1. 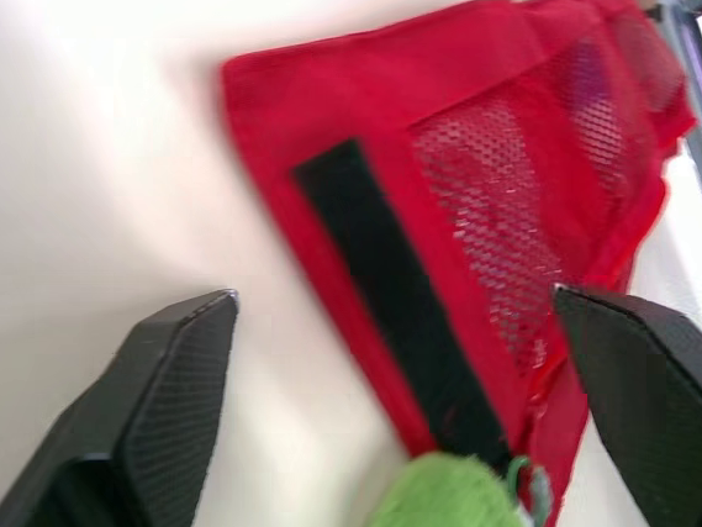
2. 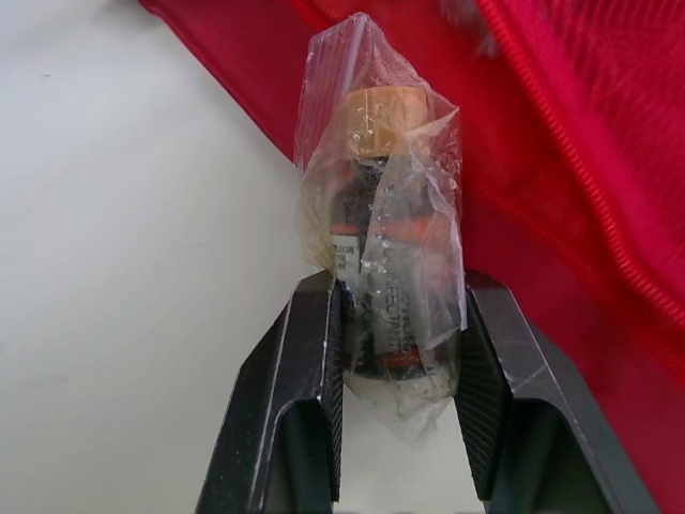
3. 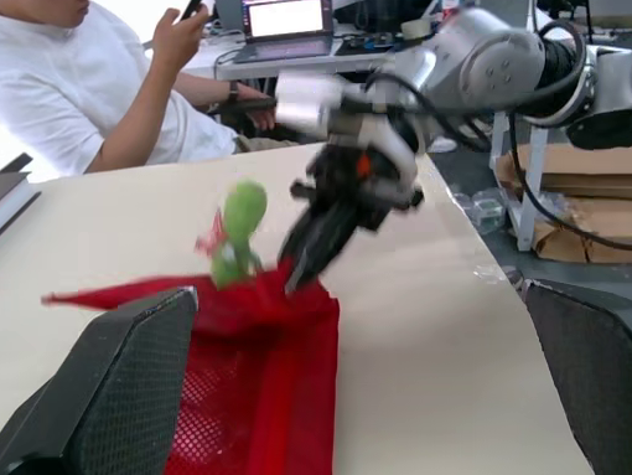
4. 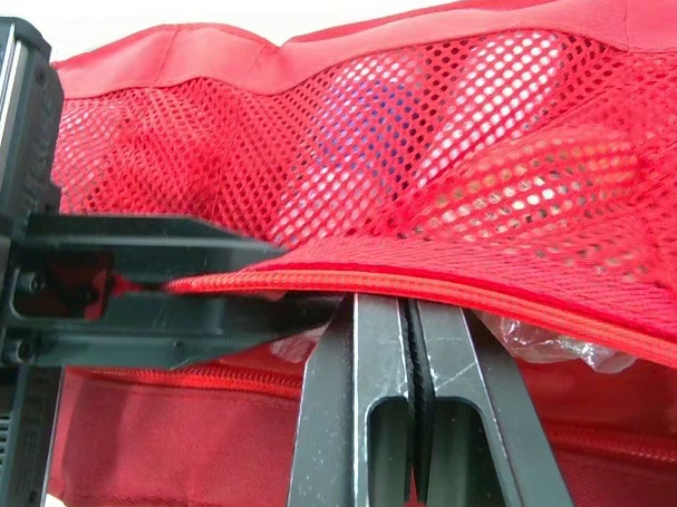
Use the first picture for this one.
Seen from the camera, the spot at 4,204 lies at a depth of 7.5 cm.
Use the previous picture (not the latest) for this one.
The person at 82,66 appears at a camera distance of 92.4 cm.
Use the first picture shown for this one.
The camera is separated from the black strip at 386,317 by 12.0 cm.
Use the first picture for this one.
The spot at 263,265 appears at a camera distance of 10.3 cm.
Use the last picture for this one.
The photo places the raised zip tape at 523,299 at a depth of 6.6 cm.
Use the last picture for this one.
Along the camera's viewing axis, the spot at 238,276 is 8.9 cm out.
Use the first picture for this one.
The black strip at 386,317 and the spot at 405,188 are 3.4 cm apart.
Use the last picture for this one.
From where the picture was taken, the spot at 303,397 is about 6.2 cm away.
